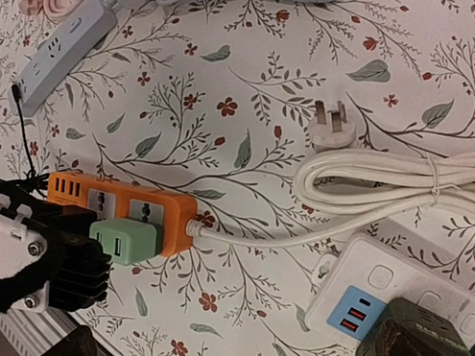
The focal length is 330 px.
which way from the plug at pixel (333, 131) are the jaws in the image, right or left? Return JSON.
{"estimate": "left"}
Does forward motion of 16 cm put the gripper's fingertips on the far side of the point level with the white power strip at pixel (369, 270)? Return JSON.
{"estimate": true}
is the robot hand on the right or left of the white power strip in this shot? Return JSON.
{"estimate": "left"}
In the image, is the white power strip down or up with respect to the plug? Return JSON.
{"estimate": "down"}
Does the gripper undershoot the plug with its fingertips when it advances 30 cm in its pointing direction? Return JSON.
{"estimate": false}
